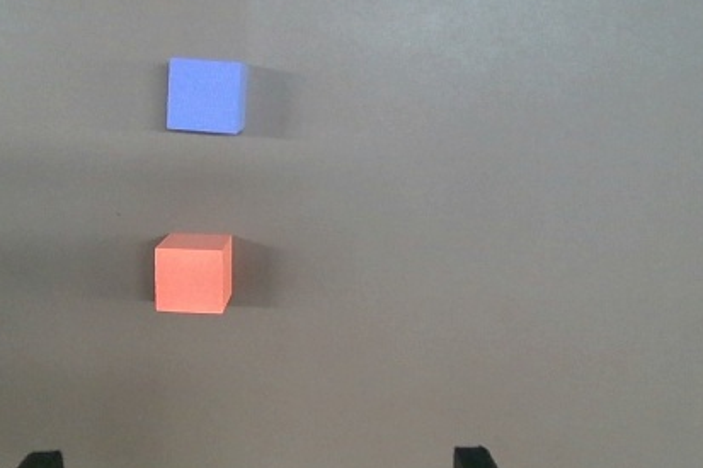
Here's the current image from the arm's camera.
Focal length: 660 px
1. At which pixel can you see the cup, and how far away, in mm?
no cup visible
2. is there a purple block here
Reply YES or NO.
YES
